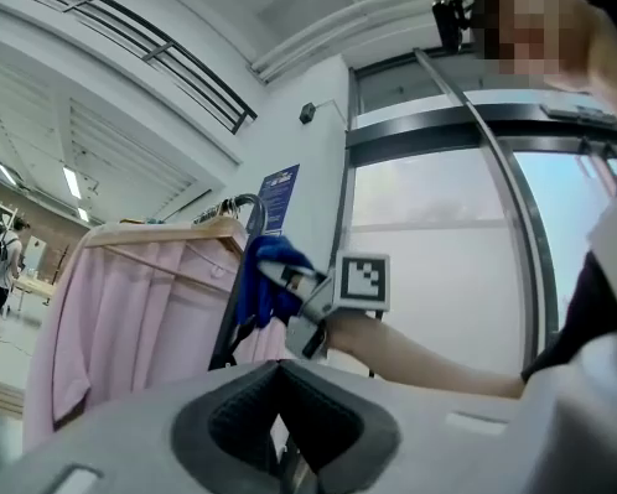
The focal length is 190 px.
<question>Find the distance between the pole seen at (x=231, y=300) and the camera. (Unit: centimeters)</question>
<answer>25.2 cm.</answer>
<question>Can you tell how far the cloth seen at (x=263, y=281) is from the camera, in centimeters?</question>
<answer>25.1 cm.</answer>
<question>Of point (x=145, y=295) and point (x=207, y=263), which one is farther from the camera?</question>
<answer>Point (x=207, y=263).</answer>
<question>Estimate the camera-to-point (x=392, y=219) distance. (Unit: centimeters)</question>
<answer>109.4 cm.</answer>
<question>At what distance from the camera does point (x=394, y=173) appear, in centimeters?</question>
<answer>124.1 cm.</answer>
